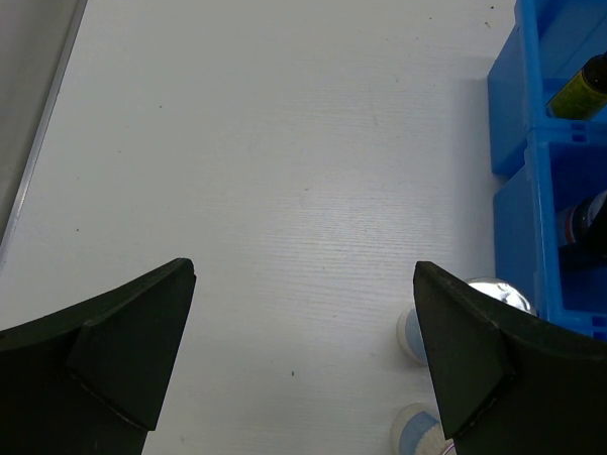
Input: Sideways move to line up with the bottle near 604,74, please.
Output: Right: 24.2 centimeters
Input: how far forward along the tool axis is the bottle near 604,74 relative to the finger tips
Output: 22.1 centimeters
